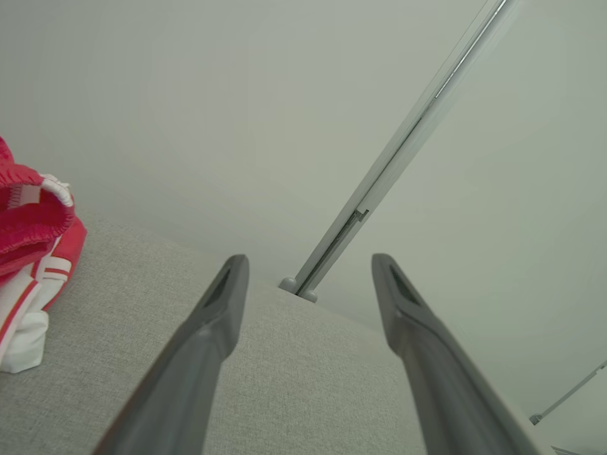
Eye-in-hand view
### Does the camera see pixel (x=495, y=47) from a shorter distance than pixel (x=374, y=316)?
a. No
b. Yes
b.

### Give me the depth of pixel (x=387, y=20).
a. 1.077 m
b. 0.360 m
c. 1.862 m
d. 0.622 m
d.

### Give me the range from the camera to pixel (x=346, y=93).
a. 0.670 m
b. 1.431 m
a.

### From where this photo was taken, how far away is pixel (x=121, y=20)?
a. 1.300 m
b. 0.591 m
c. 2.857 m
b.

### Next, the distance between pixel (x=121, y=20) and pixel (x=374, y=316).
a. 0.540 m
b. 0.898 m
b.

### What is the depth value of pixel (x=390, y=239)?
a. 0.389 m
b. 1.636 m
c. 0.797 m
c.

